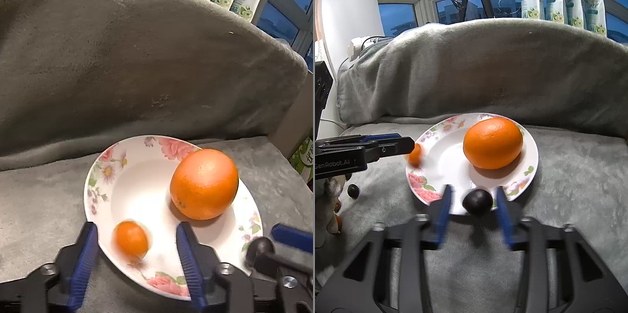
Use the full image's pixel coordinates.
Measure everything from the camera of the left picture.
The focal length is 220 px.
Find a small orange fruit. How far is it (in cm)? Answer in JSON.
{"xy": [131, 240], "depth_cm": 13.9}
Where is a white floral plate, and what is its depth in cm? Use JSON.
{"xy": [134, 180], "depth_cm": 21.9}
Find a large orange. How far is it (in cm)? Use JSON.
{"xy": [204, 183], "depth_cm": 17.8}
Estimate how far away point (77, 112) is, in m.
0.204
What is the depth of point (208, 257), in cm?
8.7
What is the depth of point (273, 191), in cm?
29.0
